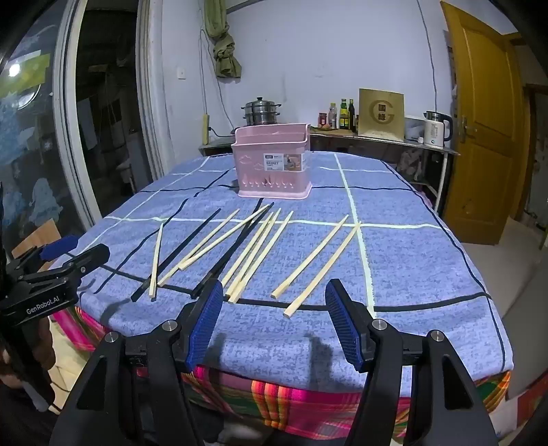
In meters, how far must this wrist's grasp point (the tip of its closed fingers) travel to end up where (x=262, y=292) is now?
0.085

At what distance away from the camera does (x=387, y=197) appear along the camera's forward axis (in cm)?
36.6

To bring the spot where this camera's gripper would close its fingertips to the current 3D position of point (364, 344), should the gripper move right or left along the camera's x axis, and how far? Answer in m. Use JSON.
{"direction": "right", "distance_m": 0.034}

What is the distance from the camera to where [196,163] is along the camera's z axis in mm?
742

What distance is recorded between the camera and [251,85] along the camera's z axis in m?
1.522

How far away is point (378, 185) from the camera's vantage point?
16.83 inches

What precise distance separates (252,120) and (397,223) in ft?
4.585

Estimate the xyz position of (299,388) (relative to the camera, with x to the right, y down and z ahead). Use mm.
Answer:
(19, 114, 120)

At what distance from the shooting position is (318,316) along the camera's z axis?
17.5 cm

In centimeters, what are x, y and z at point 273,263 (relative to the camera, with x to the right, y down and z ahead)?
(0.1, 3.9, 24.6)

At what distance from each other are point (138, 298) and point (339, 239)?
267 mm

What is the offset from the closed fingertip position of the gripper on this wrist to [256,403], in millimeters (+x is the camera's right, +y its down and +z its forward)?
(-15, 109, 4)

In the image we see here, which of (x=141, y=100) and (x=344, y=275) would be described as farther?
(x=141, y=100)

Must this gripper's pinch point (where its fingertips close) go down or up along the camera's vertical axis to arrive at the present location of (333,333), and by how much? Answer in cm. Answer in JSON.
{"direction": "down", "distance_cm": 5.0}

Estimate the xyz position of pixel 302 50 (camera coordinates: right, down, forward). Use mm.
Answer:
(243, -1463, 1240)

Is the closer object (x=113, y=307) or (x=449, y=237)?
(x=113, y=307)

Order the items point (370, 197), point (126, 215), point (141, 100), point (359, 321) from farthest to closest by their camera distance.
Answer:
point (141, 100) → point (126, 215) → point (370, 197) → point (359, 321)

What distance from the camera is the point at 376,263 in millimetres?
225

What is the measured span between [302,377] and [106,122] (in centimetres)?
354.1

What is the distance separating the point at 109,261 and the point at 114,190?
142.88 inches

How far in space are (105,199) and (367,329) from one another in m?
3.919

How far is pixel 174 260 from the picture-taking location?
263 millimetres

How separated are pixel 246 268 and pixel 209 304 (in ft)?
0.481

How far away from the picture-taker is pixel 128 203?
1.602ft

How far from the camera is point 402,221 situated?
0.961ft

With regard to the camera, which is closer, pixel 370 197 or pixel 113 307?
pixel 113 307

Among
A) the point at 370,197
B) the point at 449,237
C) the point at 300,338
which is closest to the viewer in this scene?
the point at 300,338
